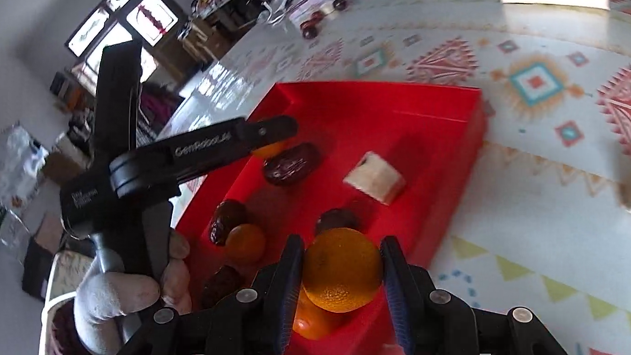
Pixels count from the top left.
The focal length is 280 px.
From this photo, how wide is the pale cube @ (375,180)? Measure in centimetres.
3.3
Let me know the depth of the pale cube @ (375,180). Measure in centimetres.
16.7
